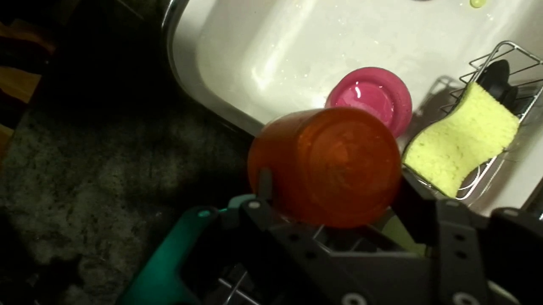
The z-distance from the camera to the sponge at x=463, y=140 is 34 cm.
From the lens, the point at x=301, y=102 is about 51 cm away.
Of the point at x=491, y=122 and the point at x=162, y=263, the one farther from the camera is the point at x=491, y=122.
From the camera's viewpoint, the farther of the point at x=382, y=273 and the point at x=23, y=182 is the point at x=23, y=182.
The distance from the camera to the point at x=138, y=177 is 32 cm.
